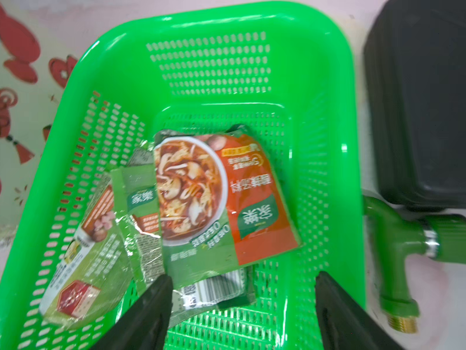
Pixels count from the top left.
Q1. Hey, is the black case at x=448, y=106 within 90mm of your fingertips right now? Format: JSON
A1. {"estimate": false}

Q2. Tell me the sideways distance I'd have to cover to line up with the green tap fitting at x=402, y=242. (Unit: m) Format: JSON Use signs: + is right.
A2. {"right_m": 0.143}

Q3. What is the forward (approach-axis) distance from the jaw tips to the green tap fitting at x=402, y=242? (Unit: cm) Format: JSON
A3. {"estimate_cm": 6.8}

